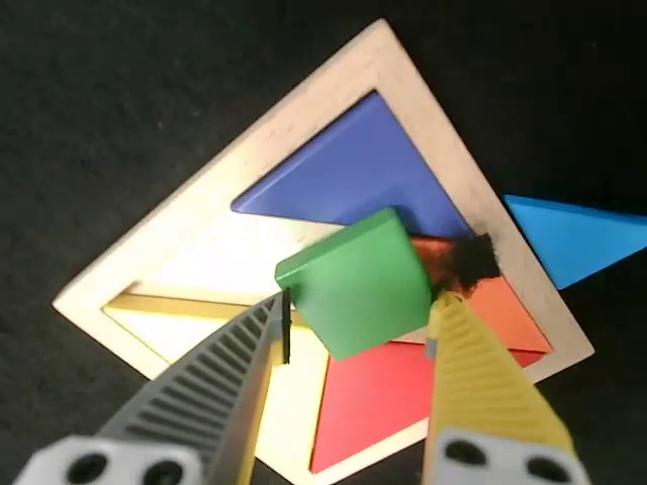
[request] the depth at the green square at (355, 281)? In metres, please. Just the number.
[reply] 0.119
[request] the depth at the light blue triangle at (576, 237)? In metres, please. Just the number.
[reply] 0.123
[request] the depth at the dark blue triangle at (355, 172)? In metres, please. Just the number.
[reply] 0.114
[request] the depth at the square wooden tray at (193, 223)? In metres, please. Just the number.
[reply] 0.121
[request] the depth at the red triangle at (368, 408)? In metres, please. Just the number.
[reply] 0.154
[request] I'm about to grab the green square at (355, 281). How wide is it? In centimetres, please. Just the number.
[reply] 3.4
